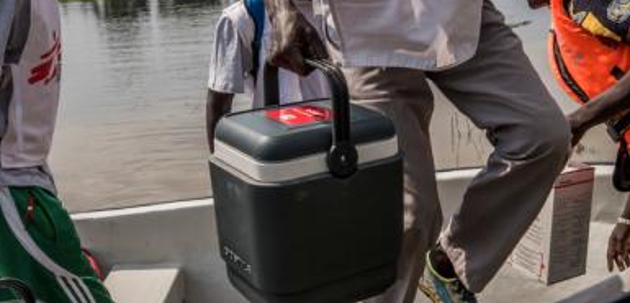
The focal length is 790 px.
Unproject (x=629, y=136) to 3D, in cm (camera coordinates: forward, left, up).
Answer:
(203, -83, 4)

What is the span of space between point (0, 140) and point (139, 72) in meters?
23.1

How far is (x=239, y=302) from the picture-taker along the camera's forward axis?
10.9 ft

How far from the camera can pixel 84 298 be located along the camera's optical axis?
213 cm

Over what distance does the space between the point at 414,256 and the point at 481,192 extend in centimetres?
20

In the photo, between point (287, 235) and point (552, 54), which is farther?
point (552, 54)

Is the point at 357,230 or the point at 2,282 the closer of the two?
the point at 357,230

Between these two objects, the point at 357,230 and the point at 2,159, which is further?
the point at 2,159

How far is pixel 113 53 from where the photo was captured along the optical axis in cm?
3127

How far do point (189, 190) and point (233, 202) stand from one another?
9.49 metres

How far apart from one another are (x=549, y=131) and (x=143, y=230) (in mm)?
2095

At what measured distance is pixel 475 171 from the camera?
10.9 feet

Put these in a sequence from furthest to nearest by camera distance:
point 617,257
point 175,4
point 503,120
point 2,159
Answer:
1. point 175,4
2. point 617,257
3. point 2,159
4. point 503,120

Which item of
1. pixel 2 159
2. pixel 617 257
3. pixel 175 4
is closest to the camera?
pixel 2 159

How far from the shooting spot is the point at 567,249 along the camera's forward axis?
2736 millimetres

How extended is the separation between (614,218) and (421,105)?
6.08ft

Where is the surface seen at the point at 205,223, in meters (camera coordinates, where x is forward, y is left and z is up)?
(3.26, 0.44, -0.29)

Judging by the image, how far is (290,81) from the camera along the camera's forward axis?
257 centimetres

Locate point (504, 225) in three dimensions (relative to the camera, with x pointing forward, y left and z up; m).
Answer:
(1.74, -0.42, -0.16)

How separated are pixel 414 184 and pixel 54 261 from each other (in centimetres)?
99

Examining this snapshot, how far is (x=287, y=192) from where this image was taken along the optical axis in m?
1.30

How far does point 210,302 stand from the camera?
11.0ft

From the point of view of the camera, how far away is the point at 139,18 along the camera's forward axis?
49117 mm
